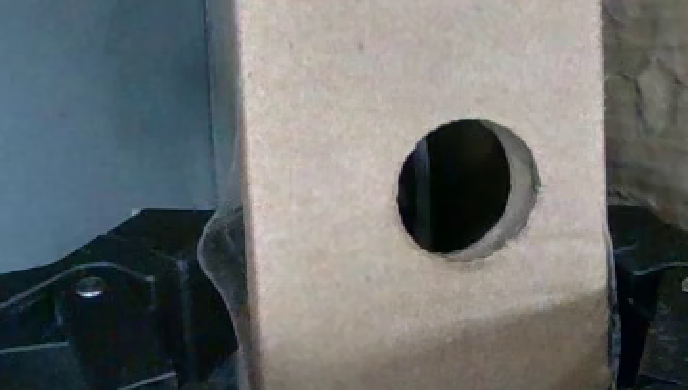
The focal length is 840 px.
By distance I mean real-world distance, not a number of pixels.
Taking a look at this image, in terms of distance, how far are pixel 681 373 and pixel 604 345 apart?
0.025 meters

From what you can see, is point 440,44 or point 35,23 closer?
point 440,44

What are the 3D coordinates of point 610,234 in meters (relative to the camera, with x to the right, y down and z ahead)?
(0.042, 0.006, 0.131)

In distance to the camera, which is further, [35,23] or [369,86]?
[35,23]

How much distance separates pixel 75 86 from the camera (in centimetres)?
29.4

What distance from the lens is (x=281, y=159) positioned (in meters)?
0.109

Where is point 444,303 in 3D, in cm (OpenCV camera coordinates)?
(1.4, 1.5, 11.6)

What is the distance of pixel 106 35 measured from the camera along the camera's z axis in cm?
29.3

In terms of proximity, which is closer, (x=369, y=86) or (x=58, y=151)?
(x=369, y=86)

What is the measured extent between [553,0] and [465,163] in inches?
1.02

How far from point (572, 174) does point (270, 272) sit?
0.044m

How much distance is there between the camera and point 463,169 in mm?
121

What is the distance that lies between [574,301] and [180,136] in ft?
0.700

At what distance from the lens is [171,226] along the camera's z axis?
13.3 cm

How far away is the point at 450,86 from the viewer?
111 mm

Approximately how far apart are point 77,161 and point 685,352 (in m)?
0.244

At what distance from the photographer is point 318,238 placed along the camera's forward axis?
11.1 cm

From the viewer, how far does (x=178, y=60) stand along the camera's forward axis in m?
0.301

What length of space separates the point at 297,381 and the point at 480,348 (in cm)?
2.6

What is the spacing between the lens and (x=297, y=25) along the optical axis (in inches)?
4.17

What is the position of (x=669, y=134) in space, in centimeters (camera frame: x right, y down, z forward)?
(6.2, -1.1, 15.7)
